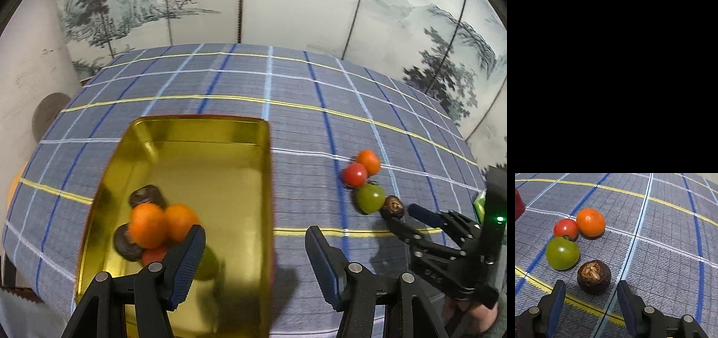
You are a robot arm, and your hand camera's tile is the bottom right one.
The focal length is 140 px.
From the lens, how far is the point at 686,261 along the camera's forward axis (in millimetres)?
171

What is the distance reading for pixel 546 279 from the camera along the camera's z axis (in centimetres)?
13.9

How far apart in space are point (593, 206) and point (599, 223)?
7.2cm

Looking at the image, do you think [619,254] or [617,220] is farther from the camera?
[617,220]

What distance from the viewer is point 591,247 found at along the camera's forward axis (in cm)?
17.0

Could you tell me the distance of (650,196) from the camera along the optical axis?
24.9 cm

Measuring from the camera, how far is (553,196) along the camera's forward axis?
0.757 ft

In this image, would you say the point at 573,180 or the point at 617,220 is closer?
the point at 617,220

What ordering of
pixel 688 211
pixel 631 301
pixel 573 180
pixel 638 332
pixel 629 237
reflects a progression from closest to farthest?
pixel 638 332
pixel 631 301
pixel 629 237
pixel 688 211
pixel 573 180

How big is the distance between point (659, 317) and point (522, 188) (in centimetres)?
36.6

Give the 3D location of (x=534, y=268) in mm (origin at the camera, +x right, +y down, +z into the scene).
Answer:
(-97, 17, 145)

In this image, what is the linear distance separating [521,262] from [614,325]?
136 millimetres

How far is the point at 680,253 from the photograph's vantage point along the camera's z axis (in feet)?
0.584

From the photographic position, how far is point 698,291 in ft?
0.488

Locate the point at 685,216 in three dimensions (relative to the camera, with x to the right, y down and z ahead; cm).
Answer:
(13.0, -6.9, 22.7)

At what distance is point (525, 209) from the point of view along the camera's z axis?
204mm

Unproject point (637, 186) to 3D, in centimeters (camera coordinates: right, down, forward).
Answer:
(5.1, -14.6, 26.8)

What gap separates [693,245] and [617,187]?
18.3cm

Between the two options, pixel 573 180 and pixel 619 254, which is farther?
pixel 573 180

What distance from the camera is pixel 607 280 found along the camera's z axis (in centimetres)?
13.1

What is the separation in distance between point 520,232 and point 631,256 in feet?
0.560

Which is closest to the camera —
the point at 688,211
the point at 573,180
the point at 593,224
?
the point at 593,224

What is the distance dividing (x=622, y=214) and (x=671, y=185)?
0.190 m
